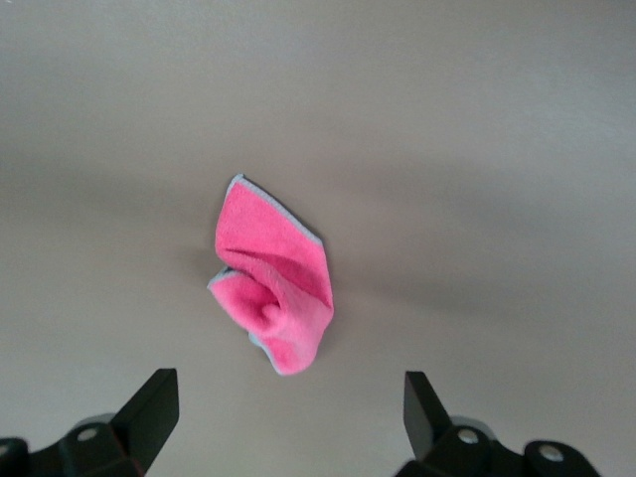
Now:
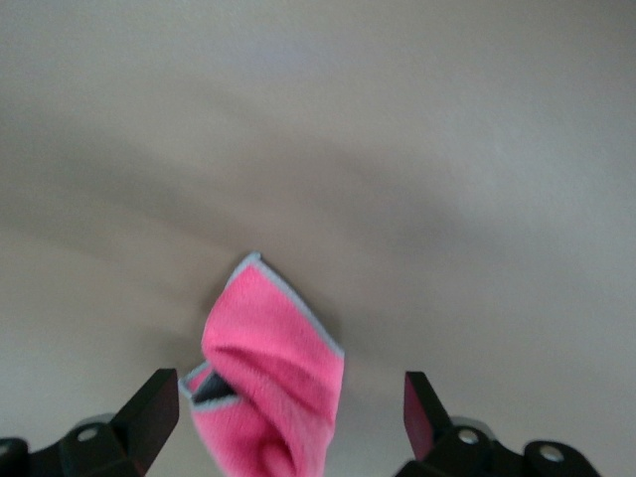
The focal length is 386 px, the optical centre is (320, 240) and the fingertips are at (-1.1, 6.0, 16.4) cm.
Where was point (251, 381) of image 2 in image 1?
[250, 263]
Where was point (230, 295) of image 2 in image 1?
[227, 208]
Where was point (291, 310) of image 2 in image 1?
[274, 212]
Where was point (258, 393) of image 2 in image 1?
[255, 269]
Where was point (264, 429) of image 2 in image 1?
[261, 292]
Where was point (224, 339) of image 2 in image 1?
[230, 242]
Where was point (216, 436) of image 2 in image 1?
[225, 296]
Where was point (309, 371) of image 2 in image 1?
[299, 261]
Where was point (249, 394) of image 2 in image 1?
[248, 271]
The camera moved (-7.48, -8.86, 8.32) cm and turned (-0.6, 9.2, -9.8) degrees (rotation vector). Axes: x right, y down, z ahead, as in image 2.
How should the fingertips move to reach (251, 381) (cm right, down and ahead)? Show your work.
In image 1: (250, 263)
Lens distortion: small
Corrected for the turn = (250, 263) rotated by (0.6, -9.2, 9.8) degrees = (181, 242)
Parallax in y = 242 - 381 = -139 px
Pixels from centre = 242 - 240 = 2 px
Depth = (focal length * move down - pixels from centre * move ahead) / parallax = (386 * (-8.86) - 2 * 8.32) / (-139) = (-3419.96 - 16.64) / (-139) = -3436.6 / (-139) = 24.7 cm
Right of the camera = (x - centre x) * depth / focal length = (251 - 320) * 24.7 / 386 = -4.4 cm
Down from the camera = (y - centre y) * depth / focal length = (381 - 240) * 24.7 / 386 = 9.0 cm
From the fingertips = (right, down, depth) - fingertips = (-4.4, 9.0, 24.7) - (-1.1, 6.0, 16.4) = (-3.3, 3.0, 8.3) cm
Between the fingers? no
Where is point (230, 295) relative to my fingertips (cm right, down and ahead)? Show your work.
In image 1: (227, 208)
Lens distortion: small
Corrected for the turn = (227, 208) rotated by (0.6, -9.2, 9.8) degrees = (166, 180)
Parallax in y = 180 - 295 = -115 px
Pixels from centre = 180 - 240 = -60 px
Depth = (focal length * move down - pixels from centre * move ahead) / parallax = (386 * (-8.86) - (-60) * 8.32) / (-115) = (-3419.96 - (-499.2)) / (-115) = -2920.76 / (-115) = 25.4 cm
Right of the camera = (x - centre x) * depth / focal length = (230 - 320) * 25.4 / 386 = -5.9 cm
Down from the camera = (y - centre y) * depth / focal length = (295 - 240) * 25.4 / 386 = 3.6 cm
From the fingertips = (right, down, depth) - fingertips = (-5.9, 3.6, 25.4) - (-1.1, 6.0, 16.4) = (-4.8, -2.4, 9.0) cm
Between the fingers? no
